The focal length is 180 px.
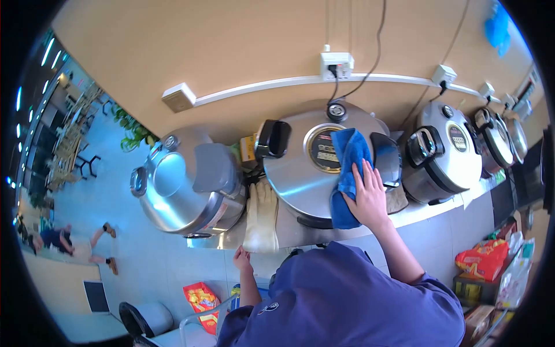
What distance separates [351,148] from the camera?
46.1 cm

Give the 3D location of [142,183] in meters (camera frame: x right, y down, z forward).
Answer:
(-0.541, 0.056, 0.532)

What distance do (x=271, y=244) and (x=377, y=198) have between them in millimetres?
505

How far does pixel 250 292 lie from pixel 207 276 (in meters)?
1.31

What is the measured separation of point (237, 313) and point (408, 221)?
1.26 meters

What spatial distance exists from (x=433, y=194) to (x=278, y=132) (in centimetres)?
76.5

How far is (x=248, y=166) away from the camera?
0.81 metres

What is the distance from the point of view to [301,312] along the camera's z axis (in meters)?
0.20

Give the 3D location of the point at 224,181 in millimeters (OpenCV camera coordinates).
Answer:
(-172, 37, 508)

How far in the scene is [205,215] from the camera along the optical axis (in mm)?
497

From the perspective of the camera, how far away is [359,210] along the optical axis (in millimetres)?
387

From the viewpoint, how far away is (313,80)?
1.591 feet

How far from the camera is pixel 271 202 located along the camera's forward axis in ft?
2.55

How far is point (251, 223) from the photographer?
741 mm

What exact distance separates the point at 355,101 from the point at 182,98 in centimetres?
63.1

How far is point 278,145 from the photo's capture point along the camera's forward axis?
563mm

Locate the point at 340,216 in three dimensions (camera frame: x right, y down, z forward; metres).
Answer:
(0.146, 0.119, 0.421)
